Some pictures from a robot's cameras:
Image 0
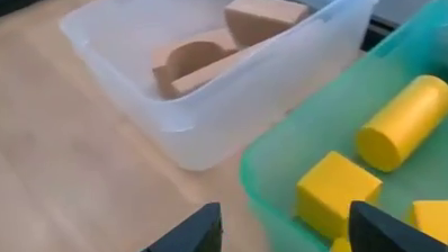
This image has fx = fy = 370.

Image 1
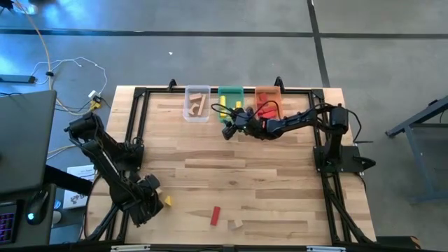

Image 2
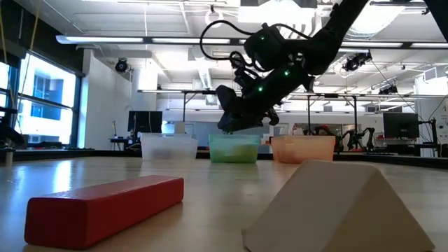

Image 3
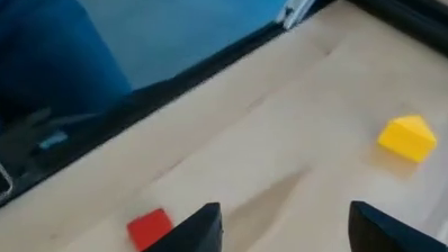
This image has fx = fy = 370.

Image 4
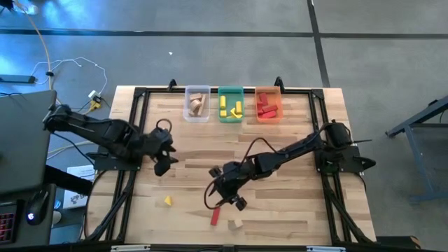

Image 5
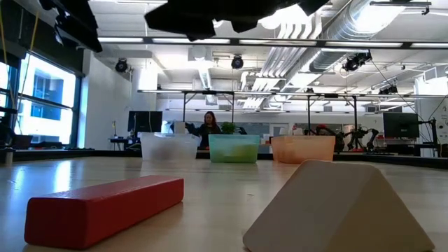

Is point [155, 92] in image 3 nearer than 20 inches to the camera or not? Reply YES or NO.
YES
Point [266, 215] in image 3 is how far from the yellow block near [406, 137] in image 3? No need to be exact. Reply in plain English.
~5 inches
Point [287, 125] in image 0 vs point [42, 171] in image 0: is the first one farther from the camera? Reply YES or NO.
NO
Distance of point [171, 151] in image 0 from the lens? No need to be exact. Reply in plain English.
Looks like 9 inches.
